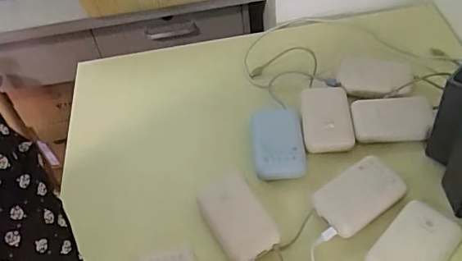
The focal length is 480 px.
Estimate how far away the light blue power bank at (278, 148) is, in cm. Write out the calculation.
Edges: (279, 108), (279, 179)
Actual span ≈ 8.9 cm
Apparent span = 179 - 108 = 71 px
Depth = focal length × actual span / apparent span = 480 × 8.9 / 71 = 60.2 cm
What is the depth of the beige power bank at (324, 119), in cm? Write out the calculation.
Edges: (327, 87), (327, 152)
Actual span ≈ 8.6 cm
Apparent span = 152 - 87 = 65 px
Depth = focal length × actual span / apparent span = 480 × 8.6 / 65 = 63.5 cm
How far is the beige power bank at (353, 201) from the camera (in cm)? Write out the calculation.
Edges: (325, 220), (391, 169)
Actual span ≈ 9.5 cm
Apparent span = √((391 - 325)² + (220 - 169)²) = 83 px
Depth = focal length × actual span / apparent span = 480 × 9.5 / 83 = 54.9 cm
